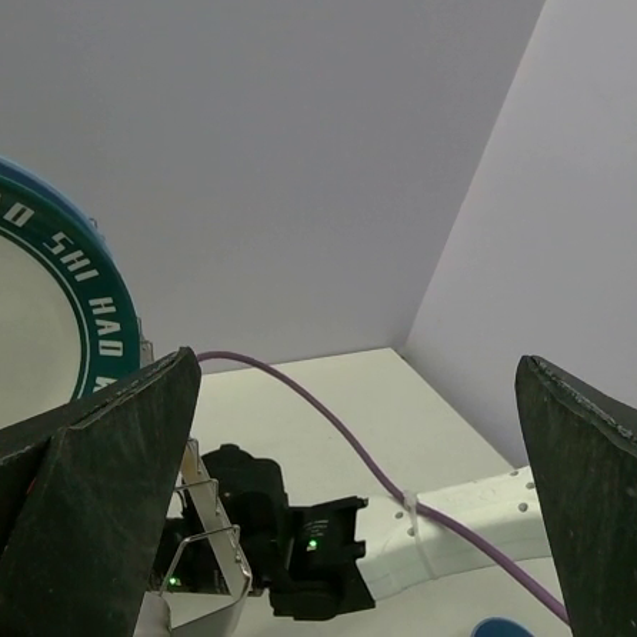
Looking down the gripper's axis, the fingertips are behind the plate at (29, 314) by 8.8 centimetres.
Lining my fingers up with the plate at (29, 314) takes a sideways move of 17.2 centimetres left.
